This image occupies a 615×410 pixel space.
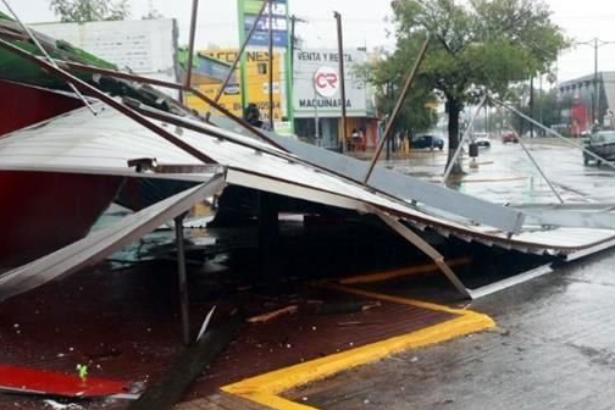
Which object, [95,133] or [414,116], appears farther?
[414,116]

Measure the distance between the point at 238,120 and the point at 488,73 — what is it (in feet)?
75.1

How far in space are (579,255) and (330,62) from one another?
119 ft

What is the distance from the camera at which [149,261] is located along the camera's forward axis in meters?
11.7

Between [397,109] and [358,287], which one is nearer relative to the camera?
[397,109]

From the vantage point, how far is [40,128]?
9.46 meters

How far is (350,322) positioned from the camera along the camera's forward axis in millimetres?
7839

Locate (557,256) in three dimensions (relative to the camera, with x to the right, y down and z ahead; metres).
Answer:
(3.41, 0.70, 10.81)

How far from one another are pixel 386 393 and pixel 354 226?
27.9 ft

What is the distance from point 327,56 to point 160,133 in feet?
132

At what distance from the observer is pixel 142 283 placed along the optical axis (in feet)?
33.0

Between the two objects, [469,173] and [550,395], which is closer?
[550,395]

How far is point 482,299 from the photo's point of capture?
8893 millimetres

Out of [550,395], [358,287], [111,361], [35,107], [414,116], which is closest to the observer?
[550,395]

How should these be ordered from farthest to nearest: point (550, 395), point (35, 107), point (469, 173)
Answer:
point (469, 173), point (35, 107), point (550, 395)

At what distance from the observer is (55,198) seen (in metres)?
12.0

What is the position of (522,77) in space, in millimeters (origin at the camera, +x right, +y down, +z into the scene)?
(8525, -5038, 31878)

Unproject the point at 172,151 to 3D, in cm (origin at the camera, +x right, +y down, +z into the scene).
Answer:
(-123, -48, 769)

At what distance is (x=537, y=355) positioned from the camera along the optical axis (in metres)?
6.67

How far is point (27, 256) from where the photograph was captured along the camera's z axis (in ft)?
37.4

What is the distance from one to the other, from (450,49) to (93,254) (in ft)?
92.0

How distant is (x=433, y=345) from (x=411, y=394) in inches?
53.1

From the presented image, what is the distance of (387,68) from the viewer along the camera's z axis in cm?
3368
